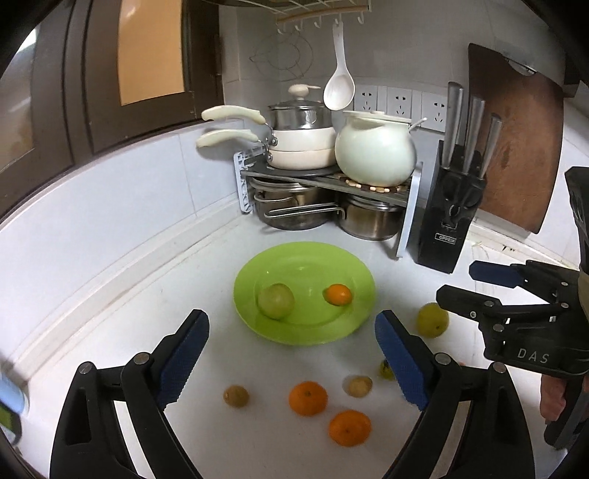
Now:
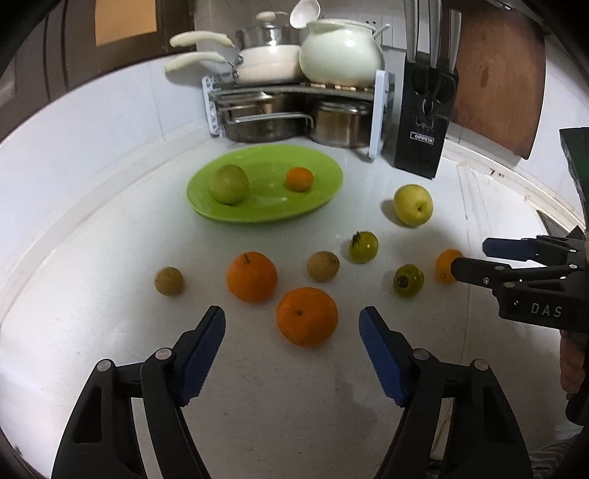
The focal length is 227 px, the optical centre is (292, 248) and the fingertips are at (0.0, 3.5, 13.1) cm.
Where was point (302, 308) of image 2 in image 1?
[349, 428]
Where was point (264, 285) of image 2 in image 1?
[319, 409]
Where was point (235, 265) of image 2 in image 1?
[295, 392]
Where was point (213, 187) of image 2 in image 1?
[263, 305]
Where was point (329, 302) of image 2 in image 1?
[366, 420]
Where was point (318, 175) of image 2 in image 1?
[353, 287]
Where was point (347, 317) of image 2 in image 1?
[380, 427]
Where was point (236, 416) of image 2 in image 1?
out of view
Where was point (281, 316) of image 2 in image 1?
[334, 433]
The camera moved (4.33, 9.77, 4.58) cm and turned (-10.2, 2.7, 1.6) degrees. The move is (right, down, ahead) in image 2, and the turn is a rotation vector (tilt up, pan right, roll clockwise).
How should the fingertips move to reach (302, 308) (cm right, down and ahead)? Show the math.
Same point in image 1: (349, 428)
Lens distortion: too large to triangulate
Depth ≈ 14.1 cm
Right of the camera = (x - centre x) · depth / focal length = (302 - 292) · 14.1 / 227 = 0.6 cm
Down from the camera = (y - centre y) · depth / focal length = (308 - 248) · 14.1 / 227 = 3.7 cm
From the fingertips = (right, down, depth) - fingertips = (0.6, 3.7, 14.1) - (0.0, 3.5, 13.1) = (0.6, 0.2, 1.0) cm
Is that point where the fingertips would close? maybe
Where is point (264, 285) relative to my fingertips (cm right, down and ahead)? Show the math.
Same point in image 1: (319, 409)
Lens distortion: too large to triangulate
Depth ≈ 16.9 cm
Right of the camera = (x - centre x) · depth / focal length = (264 - 292) · 16.9 / 227 = -2.1 cm
Down from the camera = (y - centre y) · depth / focal length = (285 - 248) · 16.9 / 227 = 2.8 cm
From the fingertips = (right, down, depth) - fingertips = (-2.1, 2.8, 16.9) - (0.0, 3.5, 13.1) = (-2.1, -0.7, 3.8) cm
Is that point where the fingertips would close? no
